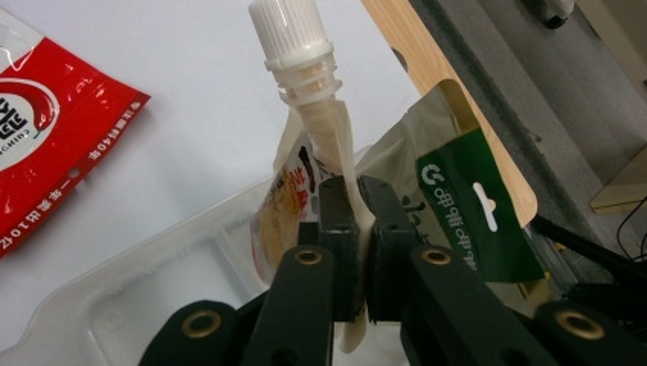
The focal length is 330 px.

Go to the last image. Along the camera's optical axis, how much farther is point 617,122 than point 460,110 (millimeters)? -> About 1312mm.
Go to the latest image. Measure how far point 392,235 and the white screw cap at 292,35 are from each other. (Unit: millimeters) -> About 53mm.
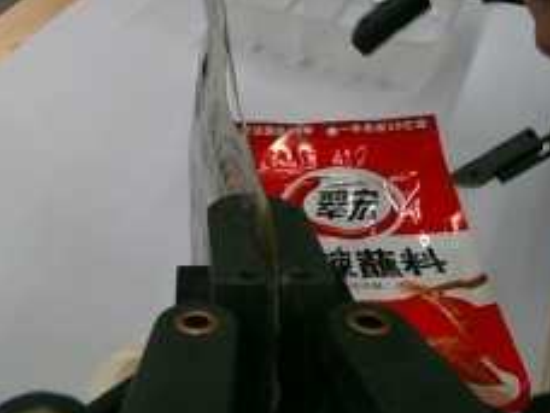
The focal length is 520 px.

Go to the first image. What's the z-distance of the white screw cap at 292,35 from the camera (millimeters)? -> About 80mm.
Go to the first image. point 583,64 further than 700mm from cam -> Yes.
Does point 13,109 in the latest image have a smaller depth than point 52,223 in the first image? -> No.
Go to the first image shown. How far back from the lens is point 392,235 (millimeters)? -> About 77mm.
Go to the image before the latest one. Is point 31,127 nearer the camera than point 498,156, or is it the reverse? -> Point 31,127.
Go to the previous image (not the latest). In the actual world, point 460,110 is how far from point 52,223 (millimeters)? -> About 276mm.
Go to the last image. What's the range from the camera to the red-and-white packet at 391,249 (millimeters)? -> About 356mm.
